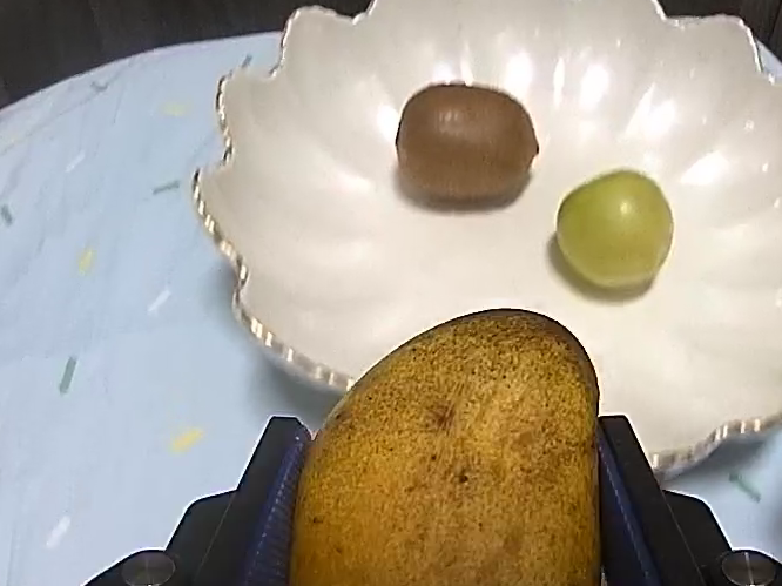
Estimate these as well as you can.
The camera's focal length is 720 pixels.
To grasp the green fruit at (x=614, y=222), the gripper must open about 4.7 centimetres.
